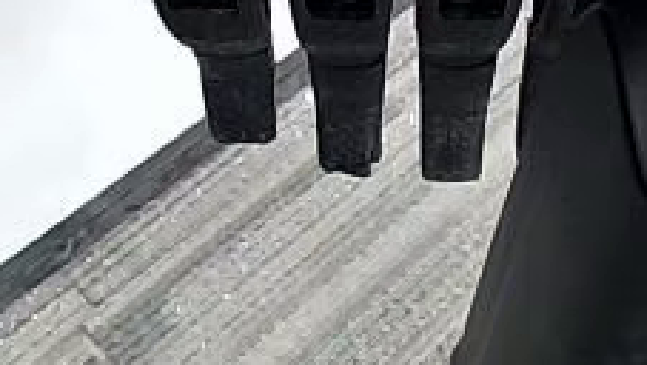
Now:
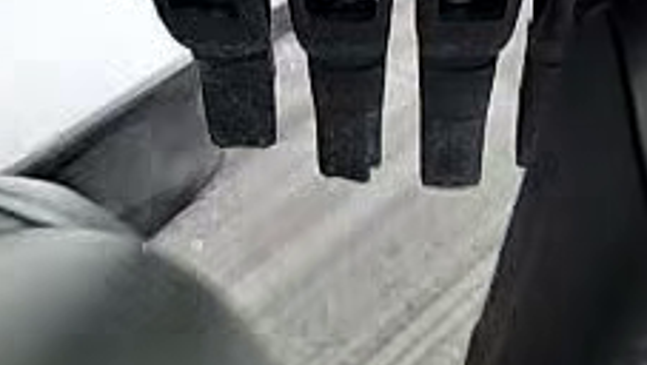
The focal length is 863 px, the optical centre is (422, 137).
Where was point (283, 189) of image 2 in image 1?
[306, 242]
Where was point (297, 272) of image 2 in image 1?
[324, 325]
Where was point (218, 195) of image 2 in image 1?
[242, 252]
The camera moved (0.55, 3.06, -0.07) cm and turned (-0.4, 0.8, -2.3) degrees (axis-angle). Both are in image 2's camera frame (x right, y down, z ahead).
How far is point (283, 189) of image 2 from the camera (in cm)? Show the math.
Match in image 1: (306, 242)
Lens distortion: small
Without the rotation = (306, 242) rotated by (0.4, -0.8, 2.3) degrees = (290, 231)
Parallax in y = 231 - 189 = 42 px
Pixels from centre = 231 - 137 = 94 px
Depth = (focal length × move down - pixels from centre × move ahead) / parallax = (863 × 3.06 - 94 × (-0.07)) / 42 = (2640.78 - (-6.58)) / 42 = 2647.36 / 42 = 63.0 cm
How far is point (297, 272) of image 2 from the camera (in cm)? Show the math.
Match in image 1: (324, 325)
Lens distortion: small
Without the rotation = (324, 325) rotated by (0.4, -0.8, 2.3) degrees = (305, 315)
Parallax in y = 315 - 272 = 43 px
Pixels from centre = 315 - 137 = 178 px
Depth = (focal length × move down - pixels from centre × move ahead) / parallax = (863 × 3.06 - 178 × (-0.07)) / 43 = (2640.78 - (-12.46)) / 43 = 2653.24 / 43 = 61.7 cm
